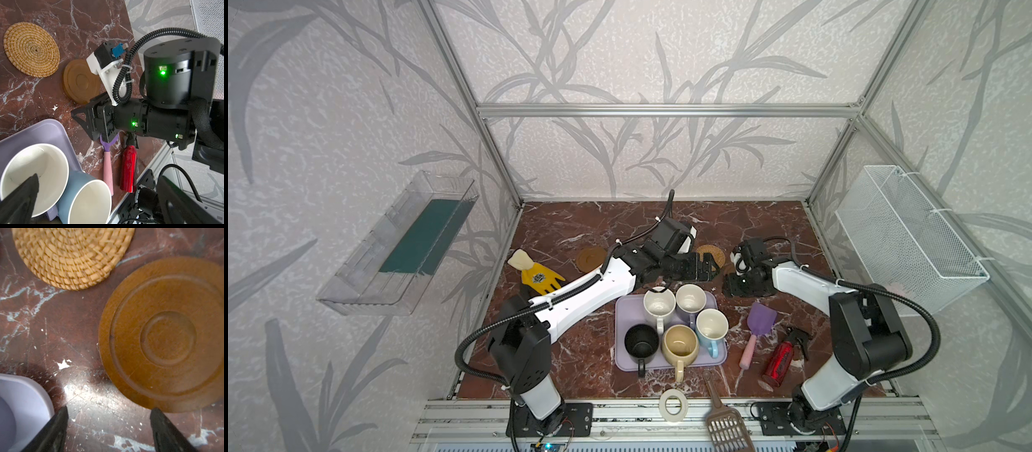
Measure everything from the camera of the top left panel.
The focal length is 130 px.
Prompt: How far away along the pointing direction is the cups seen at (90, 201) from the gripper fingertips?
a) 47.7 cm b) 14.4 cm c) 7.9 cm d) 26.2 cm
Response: c

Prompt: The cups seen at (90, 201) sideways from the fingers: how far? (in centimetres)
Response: left 1.1 cm

